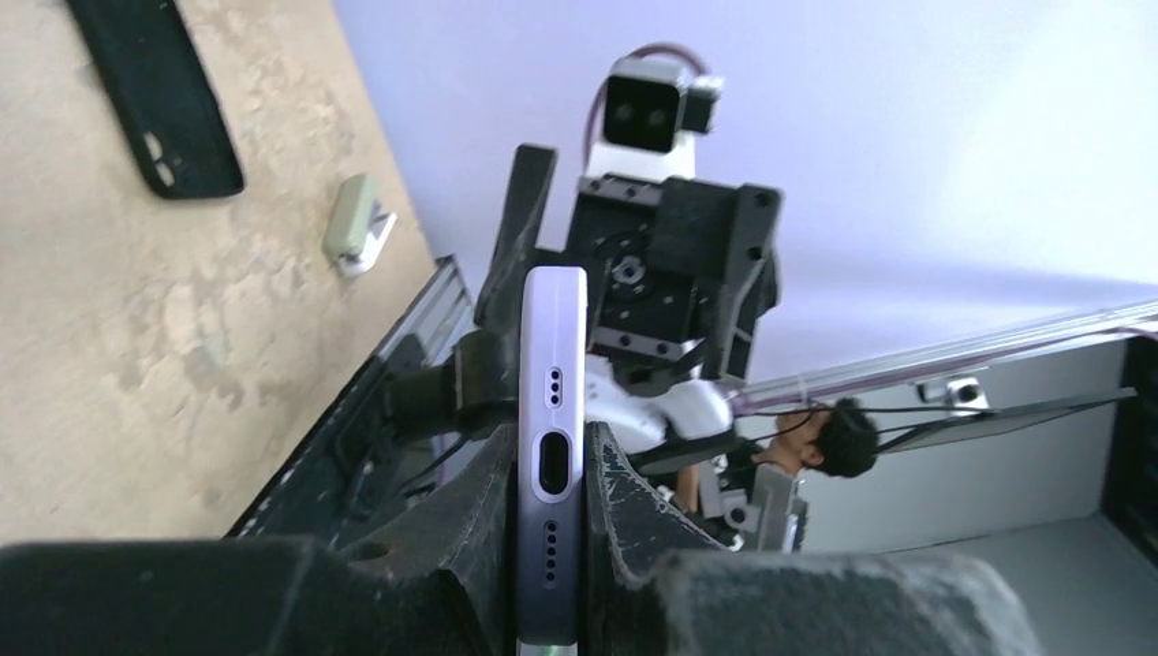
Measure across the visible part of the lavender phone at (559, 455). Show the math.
True size ~ 1.2 cm
Endpoints: (517, 454), (583, 456)
Apparent size = sqrt((583 - 517)**2 + (456 - 454)**2) = 66 px
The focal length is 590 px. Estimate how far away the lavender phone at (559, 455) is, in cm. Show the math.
Distance = focal length * true size / apparent size = 590 * 1.2 / 66 = 10.7 cm
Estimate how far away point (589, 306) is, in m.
0.30
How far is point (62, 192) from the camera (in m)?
0.29
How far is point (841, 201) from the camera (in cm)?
71.4
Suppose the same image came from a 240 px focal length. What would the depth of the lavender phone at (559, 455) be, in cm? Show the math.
Distance = focal length * true size / apparent size = 240 * 1.2 / 66 = 4.4 cm
